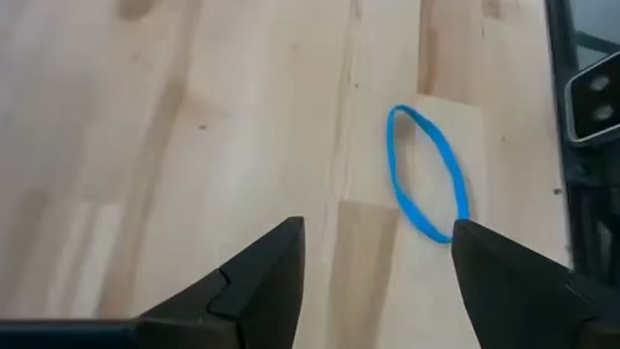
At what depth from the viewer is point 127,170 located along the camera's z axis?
18.6 centimetres

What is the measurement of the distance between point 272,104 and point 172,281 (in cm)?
9.6

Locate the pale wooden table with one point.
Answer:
(166, 131)

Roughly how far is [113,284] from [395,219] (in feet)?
0.422

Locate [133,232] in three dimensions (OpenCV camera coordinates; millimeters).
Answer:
(-75, 25, 179)

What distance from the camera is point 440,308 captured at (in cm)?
19.2

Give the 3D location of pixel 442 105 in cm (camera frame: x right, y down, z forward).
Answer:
(7.7, -4.0, 22.7)

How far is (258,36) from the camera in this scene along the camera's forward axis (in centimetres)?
21.9

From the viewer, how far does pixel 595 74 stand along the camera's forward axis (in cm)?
21.4

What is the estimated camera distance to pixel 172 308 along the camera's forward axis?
0.210 ft

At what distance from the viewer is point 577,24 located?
0.270 metres

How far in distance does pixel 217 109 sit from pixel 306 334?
114 mm

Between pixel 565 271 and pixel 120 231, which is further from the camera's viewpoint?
pixel 120 231

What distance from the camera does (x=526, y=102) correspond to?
0.787 ft

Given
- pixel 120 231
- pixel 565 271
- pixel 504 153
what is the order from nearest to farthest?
pixel 565 271
pixel 120 231
pixel 504 153

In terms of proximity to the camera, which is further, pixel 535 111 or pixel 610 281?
pixel 535 111

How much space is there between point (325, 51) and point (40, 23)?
0.139 metres

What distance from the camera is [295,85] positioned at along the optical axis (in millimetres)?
214
